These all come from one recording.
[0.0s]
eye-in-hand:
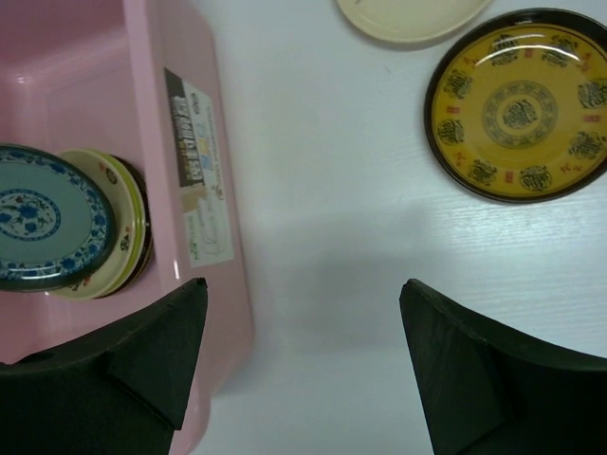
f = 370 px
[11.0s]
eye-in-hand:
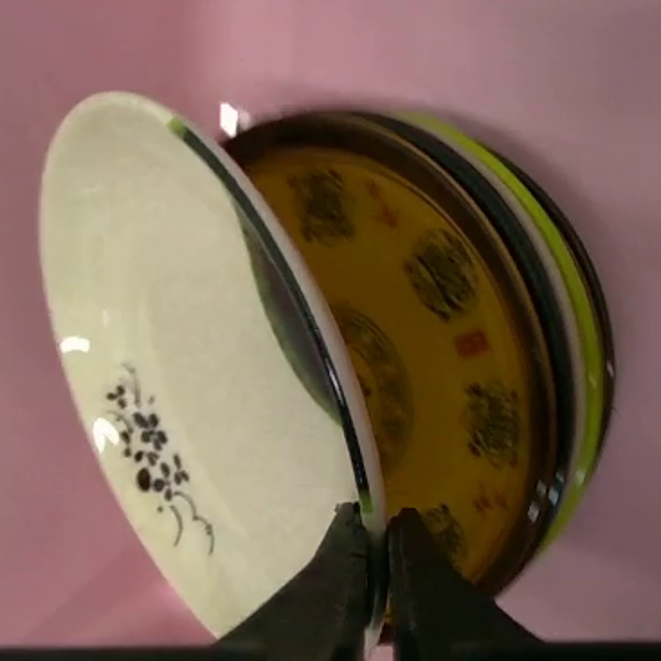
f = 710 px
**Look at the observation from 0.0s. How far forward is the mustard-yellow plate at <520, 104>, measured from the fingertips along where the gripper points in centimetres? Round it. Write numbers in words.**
nineteen centimetres

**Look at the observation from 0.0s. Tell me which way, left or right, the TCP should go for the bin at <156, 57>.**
left

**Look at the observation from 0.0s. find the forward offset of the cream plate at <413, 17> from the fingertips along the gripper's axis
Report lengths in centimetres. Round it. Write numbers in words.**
twenty-six centimetres

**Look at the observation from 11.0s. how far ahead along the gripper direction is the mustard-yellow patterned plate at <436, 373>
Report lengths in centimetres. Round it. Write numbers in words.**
five centimetres

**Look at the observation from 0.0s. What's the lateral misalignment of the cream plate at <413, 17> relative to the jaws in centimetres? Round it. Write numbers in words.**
right by nine centimetres

